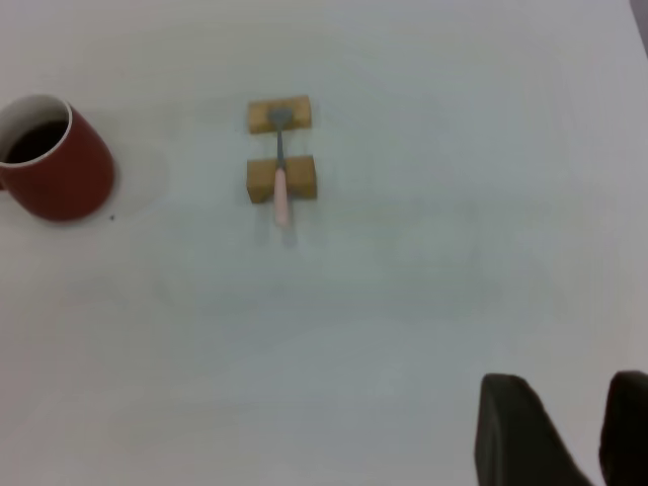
Prompt: Please give distance of the spoon at (280, 178) from the cup at (54, 162).
Response: ~7.5 in

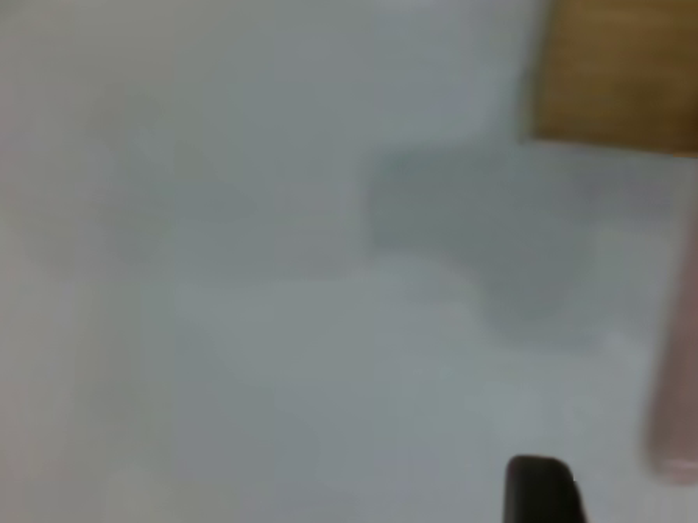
Prompt: Please give distance of the surface at (480, 428) from the surface at (617, 25).
Response: ~4.2 in

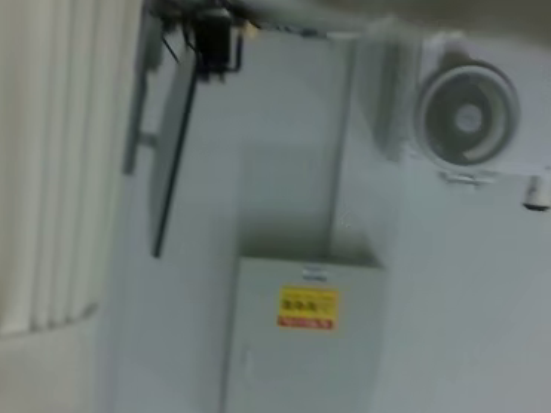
Prompt: Please give distance of the surface at (422, 109) from the surface at (459, 354).
Response: ~38.6 in

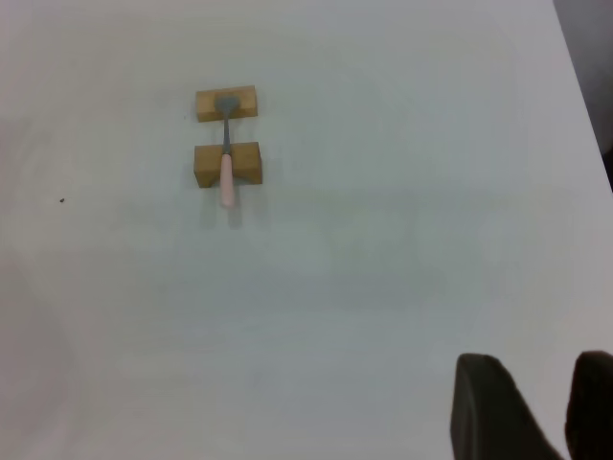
Prompt: Please give distance of the pink spoon at (227, 163) from the surface at (241, 415).
Response: ~8.9 in

